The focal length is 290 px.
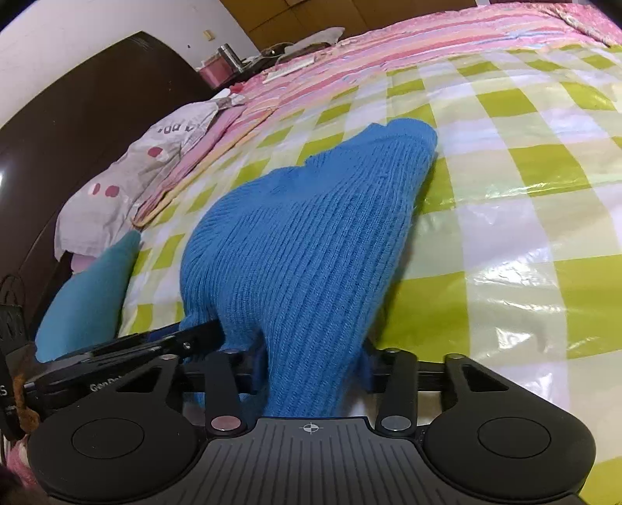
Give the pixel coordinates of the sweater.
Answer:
(303,248)

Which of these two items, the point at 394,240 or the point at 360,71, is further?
the point at 360,71

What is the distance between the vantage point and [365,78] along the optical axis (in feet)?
1.45

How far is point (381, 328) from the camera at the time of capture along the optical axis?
0.15 metres

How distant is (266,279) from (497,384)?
0.11 meters

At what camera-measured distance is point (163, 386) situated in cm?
6.7

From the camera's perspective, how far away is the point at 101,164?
76.4cm

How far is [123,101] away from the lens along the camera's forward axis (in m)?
0.83

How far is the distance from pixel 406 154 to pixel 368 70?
0.45 metres

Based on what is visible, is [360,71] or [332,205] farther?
[360,71]

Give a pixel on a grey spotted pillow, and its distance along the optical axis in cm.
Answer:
[147, 163], 58.1 cm

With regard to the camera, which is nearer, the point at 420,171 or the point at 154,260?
the point at 420,171

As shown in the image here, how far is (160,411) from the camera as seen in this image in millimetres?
55

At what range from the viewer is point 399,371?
0.265 feet

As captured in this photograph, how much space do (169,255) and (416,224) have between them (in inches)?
12.73

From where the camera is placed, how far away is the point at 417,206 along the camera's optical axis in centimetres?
18.9

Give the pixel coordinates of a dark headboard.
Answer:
[78,108]

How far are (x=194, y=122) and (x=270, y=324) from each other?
77.1cm

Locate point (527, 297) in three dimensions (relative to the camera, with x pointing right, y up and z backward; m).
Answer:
(0.110, -0.015, -0.118)

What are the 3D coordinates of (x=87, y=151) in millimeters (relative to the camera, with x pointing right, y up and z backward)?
(-777, 405, -719)

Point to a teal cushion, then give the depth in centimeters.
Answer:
(89,295), 33.1 centimeters
